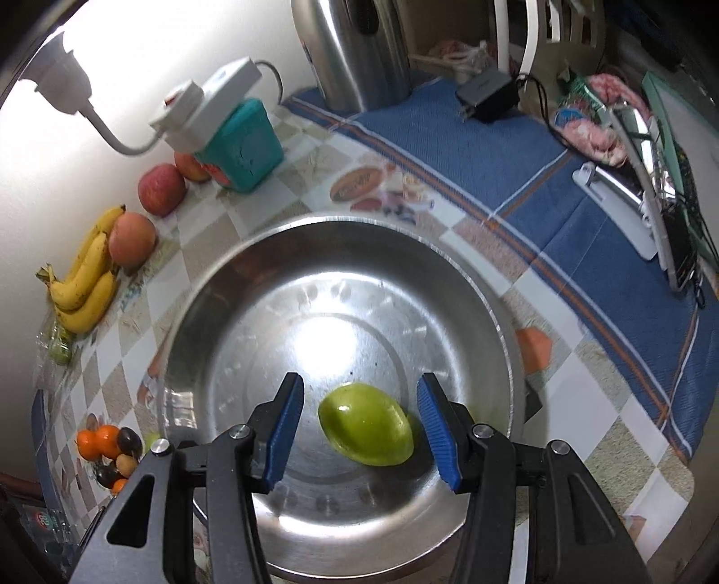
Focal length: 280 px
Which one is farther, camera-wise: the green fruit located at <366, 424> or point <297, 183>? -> point <297, 183>
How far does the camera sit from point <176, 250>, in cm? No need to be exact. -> 26
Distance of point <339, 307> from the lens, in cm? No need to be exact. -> 19
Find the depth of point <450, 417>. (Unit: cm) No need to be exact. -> 8
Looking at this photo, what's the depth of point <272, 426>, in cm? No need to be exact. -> 8
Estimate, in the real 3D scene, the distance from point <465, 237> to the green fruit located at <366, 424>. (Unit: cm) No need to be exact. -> 14
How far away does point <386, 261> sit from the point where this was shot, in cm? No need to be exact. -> 18
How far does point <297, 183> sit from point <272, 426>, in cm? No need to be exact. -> 24
